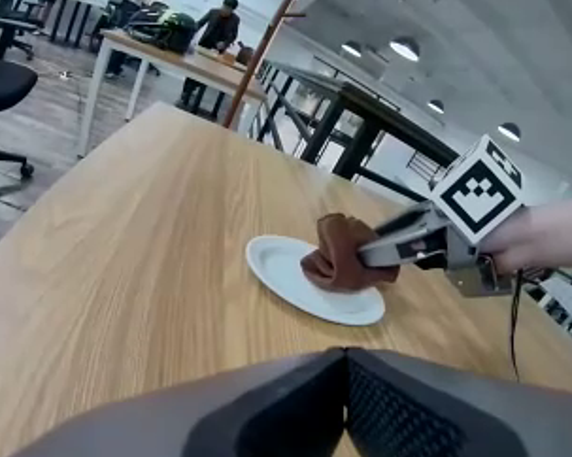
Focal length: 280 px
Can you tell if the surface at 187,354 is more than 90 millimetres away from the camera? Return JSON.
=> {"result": true}
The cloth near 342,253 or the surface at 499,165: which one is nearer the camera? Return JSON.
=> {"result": "surface at 499,165"}
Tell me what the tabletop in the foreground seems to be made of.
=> It seems to be made of wood or a wood-look laminate with a light grain.
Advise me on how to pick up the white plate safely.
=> Grip it gently by the rim and keep it level so that it doesn't slip or get knocked off the table.
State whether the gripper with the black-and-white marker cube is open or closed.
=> It is closed on the cloth it is holding.
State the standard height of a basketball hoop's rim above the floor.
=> A standard basketball rim is 10 feet, or about 3.05 metres, above the floor.
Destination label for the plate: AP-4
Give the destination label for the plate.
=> The plate's destination label is AP-4.
